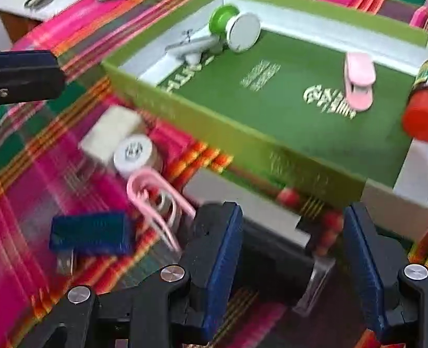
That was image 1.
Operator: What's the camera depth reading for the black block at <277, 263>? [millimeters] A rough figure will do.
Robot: The black block at <277, 263> sits about 123 mm away.
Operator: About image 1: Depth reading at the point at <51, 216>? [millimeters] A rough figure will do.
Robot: It's roughly 196 mm from the lens.
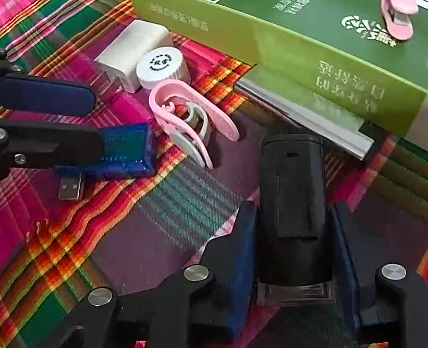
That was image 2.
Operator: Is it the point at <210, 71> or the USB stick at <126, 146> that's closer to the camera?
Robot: The USB stick at <126, 146>, it seems.
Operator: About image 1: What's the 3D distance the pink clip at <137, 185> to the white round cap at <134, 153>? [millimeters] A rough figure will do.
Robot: I get 20 mm.
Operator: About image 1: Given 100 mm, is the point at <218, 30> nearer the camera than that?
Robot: No
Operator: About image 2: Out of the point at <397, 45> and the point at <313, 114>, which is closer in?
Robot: The point at <313, 114> is in front.
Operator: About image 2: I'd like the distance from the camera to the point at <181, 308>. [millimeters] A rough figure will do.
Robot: I'd estimate 73 mm.
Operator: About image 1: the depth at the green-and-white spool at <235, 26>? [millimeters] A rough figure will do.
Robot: Maybe 230 mm.
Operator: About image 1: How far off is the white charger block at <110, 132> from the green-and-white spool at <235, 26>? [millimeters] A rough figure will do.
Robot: About 123 mm apart.
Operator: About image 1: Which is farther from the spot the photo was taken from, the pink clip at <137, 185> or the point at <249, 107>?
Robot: I think the point at <249, 107>.
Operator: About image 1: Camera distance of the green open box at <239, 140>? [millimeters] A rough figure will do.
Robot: Close to 167 mm.
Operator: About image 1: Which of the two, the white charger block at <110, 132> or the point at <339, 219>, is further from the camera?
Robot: Looks like the white charger block at <110, 132>.
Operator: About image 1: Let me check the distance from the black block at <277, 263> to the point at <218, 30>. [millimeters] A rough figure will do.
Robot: Estimated: 199 mm.
